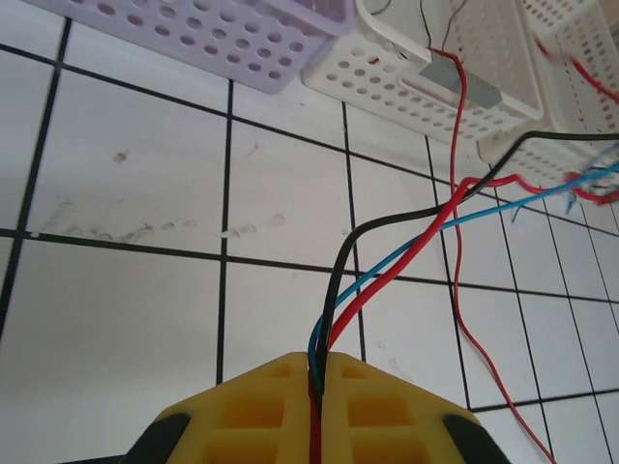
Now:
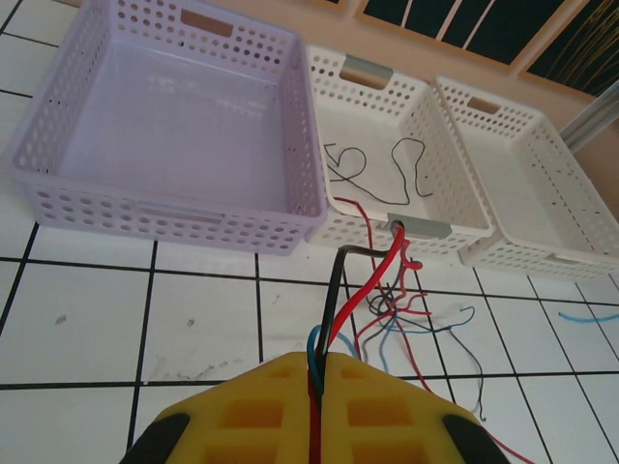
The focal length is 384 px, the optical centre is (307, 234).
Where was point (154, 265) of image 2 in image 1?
[63, 57]
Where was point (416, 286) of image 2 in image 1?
[428, 172]
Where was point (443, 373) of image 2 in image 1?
[445, 279]
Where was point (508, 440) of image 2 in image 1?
[500, 360]
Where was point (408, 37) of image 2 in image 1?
out of view
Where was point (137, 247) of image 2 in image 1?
[34, 22]
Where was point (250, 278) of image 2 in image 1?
[220, 114]
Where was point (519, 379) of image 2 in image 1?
[519, 297]
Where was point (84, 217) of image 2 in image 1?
out of view
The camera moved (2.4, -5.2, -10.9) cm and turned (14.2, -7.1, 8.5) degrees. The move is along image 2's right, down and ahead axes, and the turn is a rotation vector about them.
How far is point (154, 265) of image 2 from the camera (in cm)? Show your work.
In image 1: (63, 57)
Lens distortion: small
Without the rotation = (63, 57) rotated by (-14.2, 7.1, -8.5) degrees = (125, 199)
Disparity in y = 199 - 265 = -66 px
Pixels from centre = 199 - 234 = -35 px
Depth = (focal length · move down - pixels from centre · move ahead) / disparity = (384 · (-5.2) - (-35) · (-10.9)) / (-66) = (-1996.8 - 381.5) / (-66) = -2378.3 / (-66) = 36.0 cm
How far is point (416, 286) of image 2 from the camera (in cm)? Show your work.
In image 1: (428, 172)
Lens distortion: small
Without the rotation = (428, 172) rotated by (-14.2, 7.1, -8.5) degrees = (477, 246)
Disparity in x = 477 - 416 = 61 px
Pixels from centre = 477 - 307 = 170 px
Depth = (focal length · move right - pixels from centre · move ahead) / disparity = (384 · 2.4 - 170 · (-10.9)) / 61 = (921.6 - (-1853)) / 61 = 2774.6 / 61 = 45.5 cm
